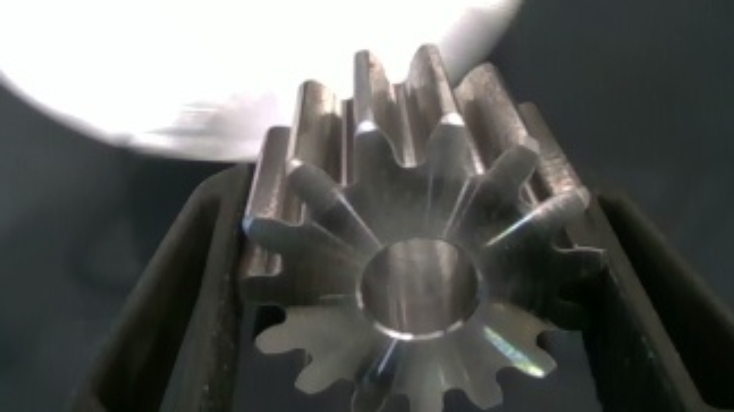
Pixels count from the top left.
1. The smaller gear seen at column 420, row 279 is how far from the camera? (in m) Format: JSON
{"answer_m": 0.104}
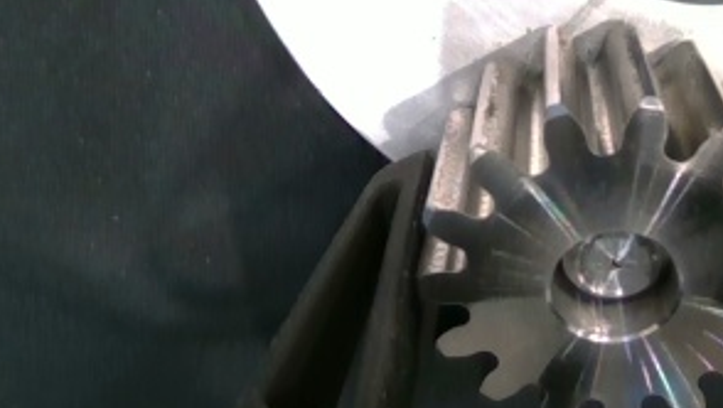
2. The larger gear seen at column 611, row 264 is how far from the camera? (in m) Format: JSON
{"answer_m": 0.104}
